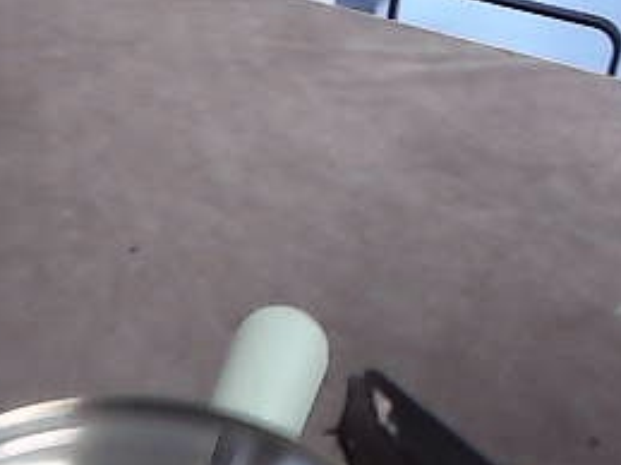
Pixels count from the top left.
How far is pixel (x=444, y=439) away from pixel (x=308, y=104)?
A. 25.4 inches
B. 16.0 inches
-> A
What is the distance between the camera and pixel (x=394, y=140)?
A. 28.1 inches
B. 50.7 inches
-> A
Is distance camera to pixel (x=276, y=197) smaller than 10 inches?
A. Yes
B. No
-> B
Could you estimate how much farther pixel (x=308, y=104) is from the camera than pixel (x=332, y=451)?
A. 18.7 inches
B. 10.2 inches
-> B
Guess how far pixel (x=5, y=10) is from the lens.
A. 32.4 inches
B. 6.1 inches
C. 18.5 inches
D. 10.6 inches
-> A
What's the camera depth reading for pixel (x=593, y=365)?
A. 21.8 inches
B. 6.5 inches
C. 11.9 inches
-> A
what is distance of pixel (x=444, y=439) to the camera
A. 2.3 inches
B. 4.2 inches
-> B
